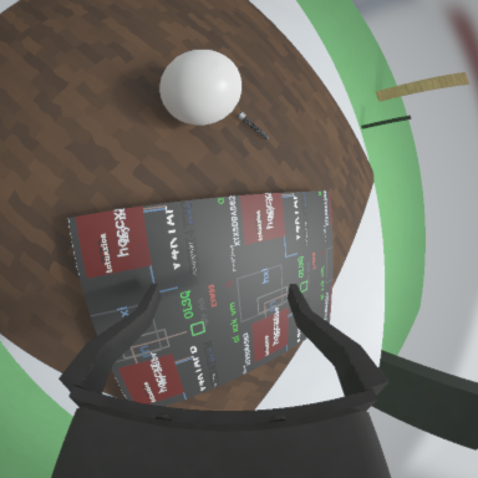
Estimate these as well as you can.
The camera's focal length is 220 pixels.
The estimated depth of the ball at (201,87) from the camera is 11 cm.
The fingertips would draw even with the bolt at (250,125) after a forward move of 10 cm.
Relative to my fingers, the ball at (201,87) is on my left.
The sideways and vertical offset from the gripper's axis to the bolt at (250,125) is 2 cm right and 10 cm up.
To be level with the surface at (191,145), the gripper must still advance 7 cm.
